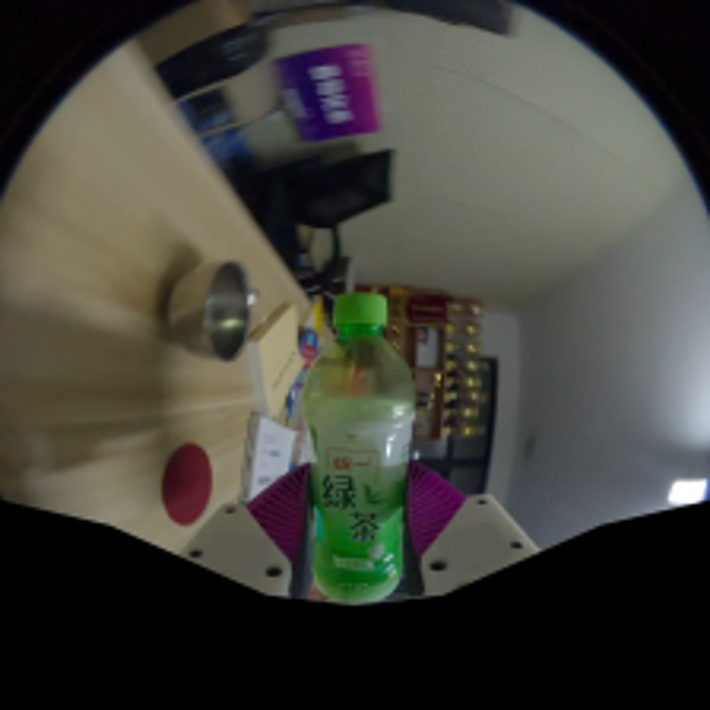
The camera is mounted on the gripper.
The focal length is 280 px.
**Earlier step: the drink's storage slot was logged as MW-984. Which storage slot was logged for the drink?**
Slot MW-984

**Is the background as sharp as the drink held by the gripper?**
No, much of the background looks blurrier than the drink.

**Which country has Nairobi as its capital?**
Kenya

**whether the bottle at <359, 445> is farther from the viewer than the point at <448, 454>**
nope

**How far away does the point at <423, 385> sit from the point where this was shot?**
3.44 m

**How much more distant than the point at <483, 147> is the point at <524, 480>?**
1.89 m

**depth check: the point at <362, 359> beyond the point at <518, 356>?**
nope

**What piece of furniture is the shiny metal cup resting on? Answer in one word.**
Table

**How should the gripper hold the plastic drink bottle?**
Grip it firmly around the body without squeezing hard enough to crush the plastic.

